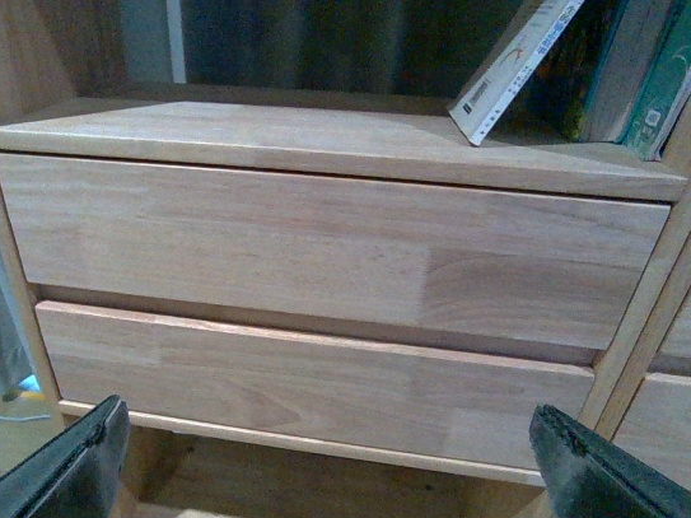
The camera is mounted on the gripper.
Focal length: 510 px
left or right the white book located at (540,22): Right
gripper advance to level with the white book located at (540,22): 380 mm
